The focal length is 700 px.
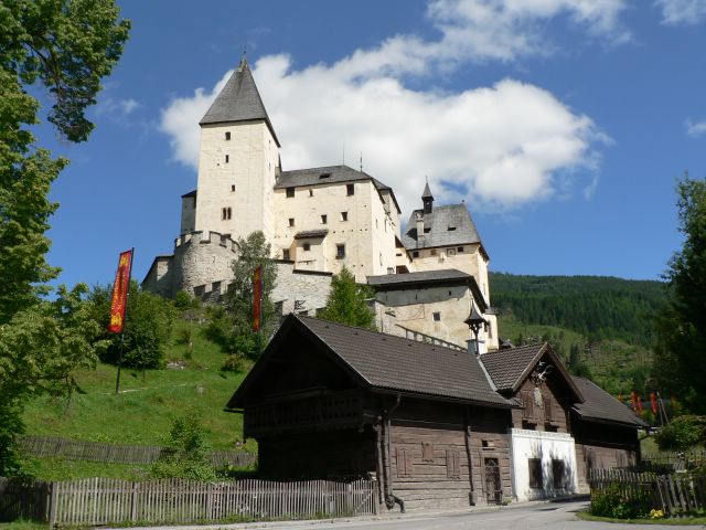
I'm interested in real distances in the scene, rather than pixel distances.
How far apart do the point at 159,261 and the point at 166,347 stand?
73.8 ft

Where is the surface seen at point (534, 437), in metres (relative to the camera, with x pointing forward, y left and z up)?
(29.53, -7.61, -7.24)

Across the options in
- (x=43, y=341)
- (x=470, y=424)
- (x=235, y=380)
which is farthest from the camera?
(x=235, y=380)

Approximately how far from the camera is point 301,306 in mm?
64250

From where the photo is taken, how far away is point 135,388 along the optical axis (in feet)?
136

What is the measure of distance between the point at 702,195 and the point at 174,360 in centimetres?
3535

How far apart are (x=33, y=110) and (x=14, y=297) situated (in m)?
4.76

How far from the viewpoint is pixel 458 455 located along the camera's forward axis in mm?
25484

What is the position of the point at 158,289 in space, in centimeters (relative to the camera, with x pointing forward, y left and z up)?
(7006, 1938, -247)

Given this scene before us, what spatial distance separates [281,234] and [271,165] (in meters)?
8.14

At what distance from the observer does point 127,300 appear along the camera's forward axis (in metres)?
47.3

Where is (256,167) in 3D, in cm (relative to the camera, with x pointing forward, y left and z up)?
(7538, 1033, 1045)

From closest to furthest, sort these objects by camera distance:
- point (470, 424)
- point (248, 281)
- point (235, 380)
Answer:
point (470, 424) → point (235, 380) → point (248, 281)

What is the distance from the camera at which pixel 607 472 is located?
2081cm

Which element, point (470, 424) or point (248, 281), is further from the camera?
point (248, 281)

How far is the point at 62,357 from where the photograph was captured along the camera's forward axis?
56.2 feet

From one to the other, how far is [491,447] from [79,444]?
16.1m

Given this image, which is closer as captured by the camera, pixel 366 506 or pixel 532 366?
pixel 366 506

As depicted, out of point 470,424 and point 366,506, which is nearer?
point 366,506

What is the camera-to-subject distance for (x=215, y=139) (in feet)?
253

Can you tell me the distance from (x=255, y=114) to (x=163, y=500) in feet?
211

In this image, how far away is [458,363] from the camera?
95.8ft

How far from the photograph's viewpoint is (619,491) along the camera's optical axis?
18.9 m
